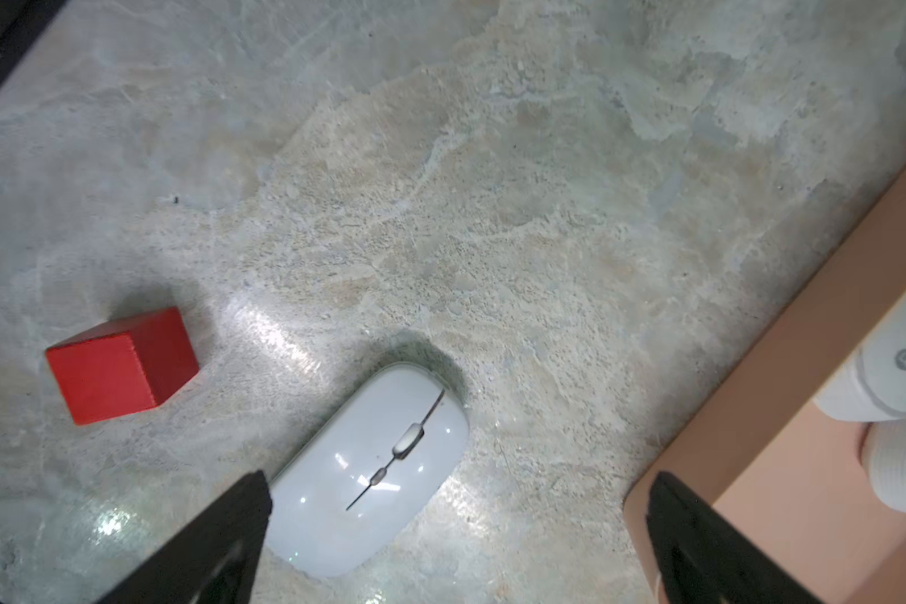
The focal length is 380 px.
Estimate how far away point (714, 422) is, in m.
0.183
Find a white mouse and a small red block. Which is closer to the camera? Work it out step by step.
White mouse: pixel (373, 465), depth ~ 16.1 cm
Small red block: pixel (123, 365), depth ~ 13.8 cm
Comparison: 13.8 < 16.1
Closer: small red block
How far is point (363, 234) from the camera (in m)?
0.167
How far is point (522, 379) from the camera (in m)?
0.188
